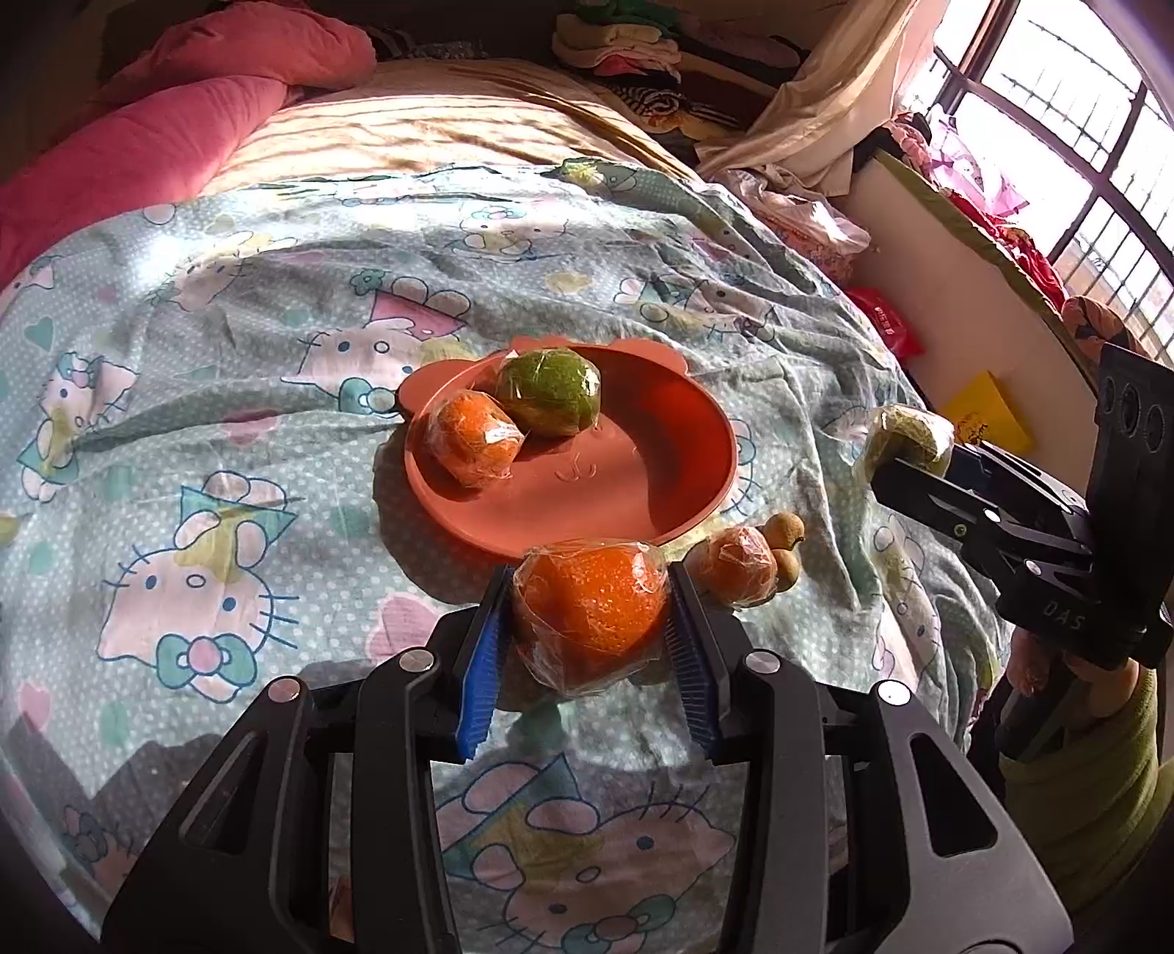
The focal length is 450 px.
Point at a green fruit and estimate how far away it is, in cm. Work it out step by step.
Position in the image: (548, 389)
Endpoints: (495, 392), (599, 392)
Apparent size = 599 - 495 = 104 px
True size: about 5.1 cm
Depth = focal length * true size / apparent size = 450 * 5.1 / 104 = 22.1 cm
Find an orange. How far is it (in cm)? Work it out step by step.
Position in the image: (475, 439)
Endpoints: (440, 404), (509, 474)
Apparent size = sqrt((509 - 440)^2 + (474 - 404)^2) = 98 px
True size: about 4.4 cm
Depth = focal length * true size / apparent size = 450 * 4.4 / 98 = 20.2 cm
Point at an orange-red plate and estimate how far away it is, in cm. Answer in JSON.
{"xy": [654, 468], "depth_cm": 23.3}
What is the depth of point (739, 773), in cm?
15.5
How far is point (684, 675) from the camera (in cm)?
8.9
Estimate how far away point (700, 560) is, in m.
0.205
